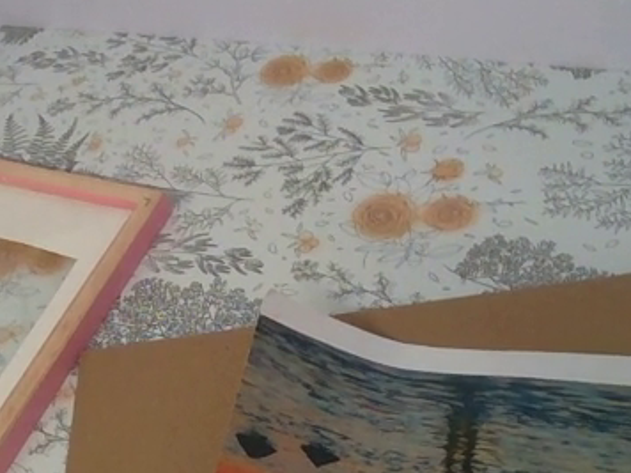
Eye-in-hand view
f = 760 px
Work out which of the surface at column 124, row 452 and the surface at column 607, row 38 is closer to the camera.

the surface at column 124, row 452

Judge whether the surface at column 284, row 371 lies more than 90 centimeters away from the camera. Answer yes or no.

no

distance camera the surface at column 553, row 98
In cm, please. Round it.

approximately 56 centimeters

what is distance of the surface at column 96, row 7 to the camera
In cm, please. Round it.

approximately 70 centimeters

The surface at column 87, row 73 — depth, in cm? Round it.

approximately 68 centimeters

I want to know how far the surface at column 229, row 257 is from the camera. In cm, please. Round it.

approximately 51 centimeters

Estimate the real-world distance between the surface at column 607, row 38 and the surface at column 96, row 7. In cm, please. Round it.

approximately 43 centimeters

